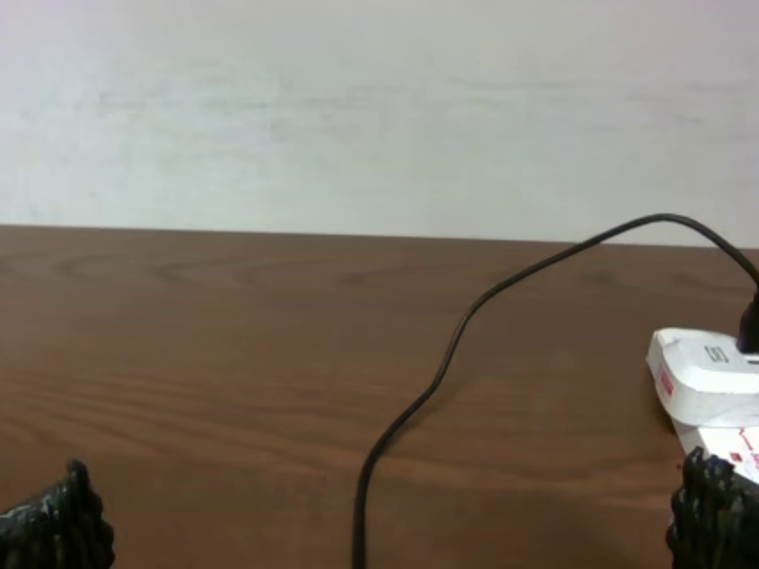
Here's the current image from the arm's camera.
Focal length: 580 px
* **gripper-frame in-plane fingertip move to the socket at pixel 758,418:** right: 8 in, then down: 4 in
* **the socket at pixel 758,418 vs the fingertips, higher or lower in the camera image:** higher
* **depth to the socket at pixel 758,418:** 12 in
